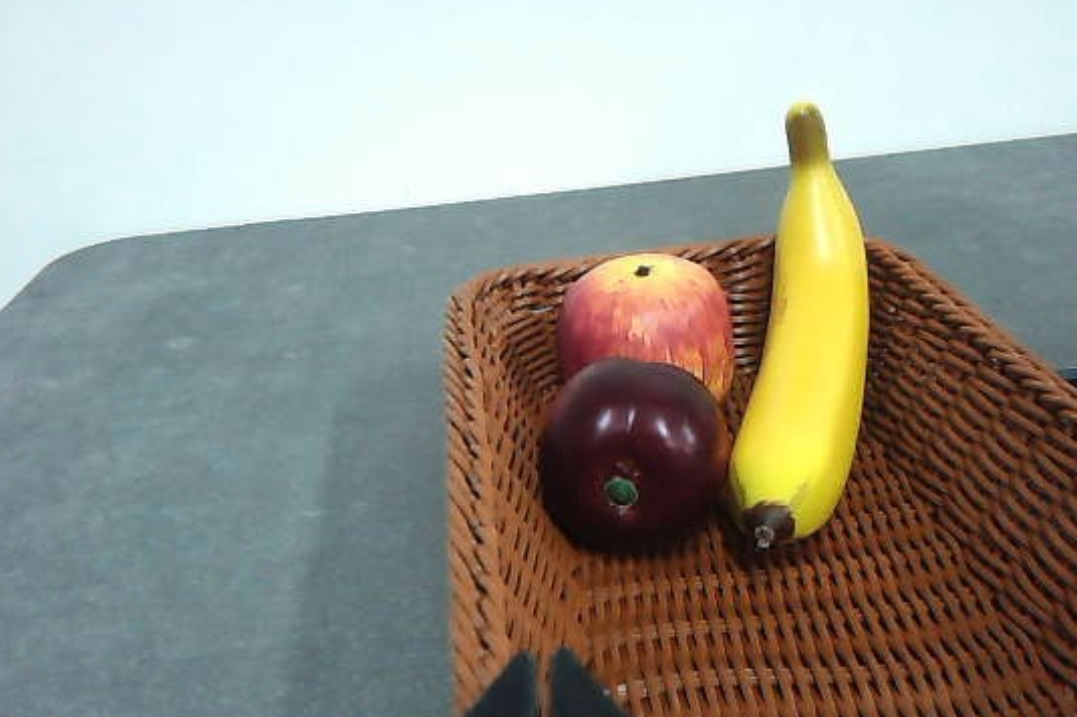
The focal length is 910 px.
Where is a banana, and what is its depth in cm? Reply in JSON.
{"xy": [796, 442], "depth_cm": 29.6}
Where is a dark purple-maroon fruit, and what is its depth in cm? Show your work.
Pixel: (635, 452)
Edge pixels: (540, 445), (726, 467)
Span in the image = sqrt((726 - 540)^2 + (467 - 445)^2) = 187 px
Real span ≈ 6.1 cm
Depth = focal length * real span / span in the image = 910 * 6.1 / 187 = 29.7 cm
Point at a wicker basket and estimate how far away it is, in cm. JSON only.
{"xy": [943, 669], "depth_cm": 26.6}
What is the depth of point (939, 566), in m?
0.302
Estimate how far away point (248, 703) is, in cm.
28.5
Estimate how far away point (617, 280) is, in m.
0.350
